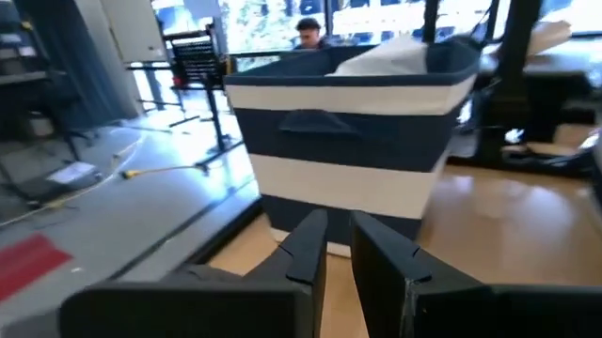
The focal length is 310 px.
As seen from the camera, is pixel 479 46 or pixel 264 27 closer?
pixel 479 46

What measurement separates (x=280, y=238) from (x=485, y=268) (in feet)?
0.964

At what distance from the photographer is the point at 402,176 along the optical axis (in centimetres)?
34.6

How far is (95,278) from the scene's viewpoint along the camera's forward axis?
1.659 metres

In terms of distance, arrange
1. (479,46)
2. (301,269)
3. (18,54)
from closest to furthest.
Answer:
(301,269)
(479,46)
(18,54)

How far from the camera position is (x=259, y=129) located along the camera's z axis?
1.232 feet

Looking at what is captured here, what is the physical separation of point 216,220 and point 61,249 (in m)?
0.981

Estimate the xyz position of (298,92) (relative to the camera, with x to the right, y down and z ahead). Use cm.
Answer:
(-0.6, -8.4, 32.2)

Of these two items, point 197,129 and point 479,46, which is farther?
point 197,129

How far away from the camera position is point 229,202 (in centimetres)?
229.8

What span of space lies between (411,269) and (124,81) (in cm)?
527.2

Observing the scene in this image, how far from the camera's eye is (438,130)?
0.304m

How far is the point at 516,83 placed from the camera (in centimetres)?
56.8

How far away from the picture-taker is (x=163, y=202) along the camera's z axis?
93.46 inches

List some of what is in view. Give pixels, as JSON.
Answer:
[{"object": "person", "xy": [307, 28]}]

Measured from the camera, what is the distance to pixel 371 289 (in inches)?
3.14

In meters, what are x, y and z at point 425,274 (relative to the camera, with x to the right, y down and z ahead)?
(0.024, 0.021, 0.061)

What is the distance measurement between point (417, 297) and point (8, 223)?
10.375 ft
